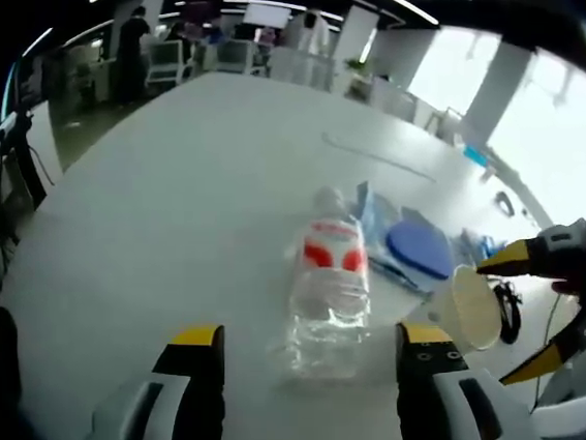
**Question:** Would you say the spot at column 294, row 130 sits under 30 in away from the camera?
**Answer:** Yes.

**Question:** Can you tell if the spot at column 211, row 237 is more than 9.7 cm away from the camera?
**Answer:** Yes.

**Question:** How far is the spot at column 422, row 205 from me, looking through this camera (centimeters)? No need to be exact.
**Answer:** Close to 34 cm.

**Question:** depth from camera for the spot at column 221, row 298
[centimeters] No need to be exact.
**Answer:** About 16 cm from the camera.

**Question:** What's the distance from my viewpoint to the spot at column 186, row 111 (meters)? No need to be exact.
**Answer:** I'd estimate 0.39 m.

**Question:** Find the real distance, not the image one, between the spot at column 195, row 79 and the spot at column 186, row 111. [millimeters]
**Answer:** My estimate is 389 mm.

